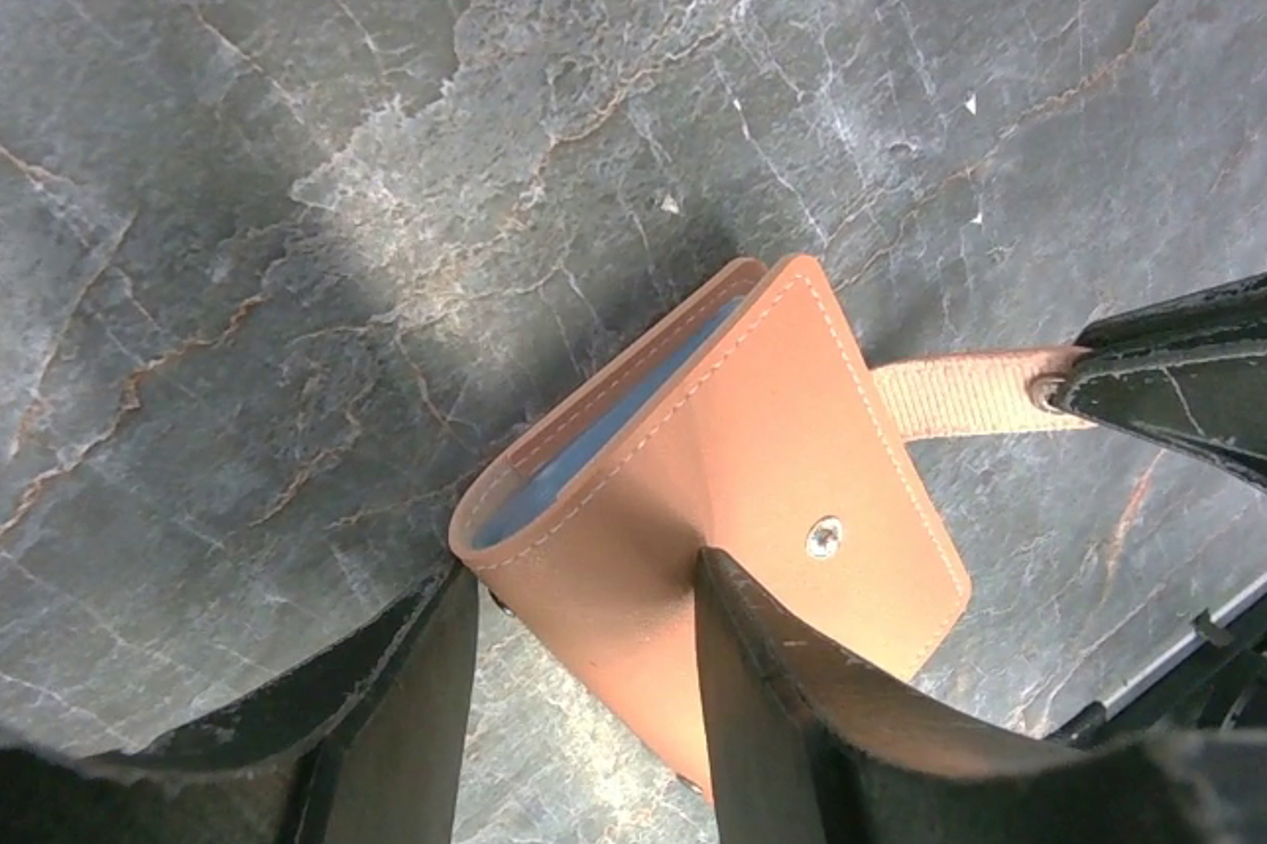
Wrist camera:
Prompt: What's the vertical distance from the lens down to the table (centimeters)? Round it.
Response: 13 centimetres

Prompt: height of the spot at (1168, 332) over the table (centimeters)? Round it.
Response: 5 centimetres

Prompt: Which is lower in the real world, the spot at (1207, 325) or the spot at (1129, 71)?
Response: the spot at (1129, 71)

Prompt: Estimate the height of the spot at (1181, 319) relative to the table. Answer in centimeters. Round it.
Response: 5 centimetres

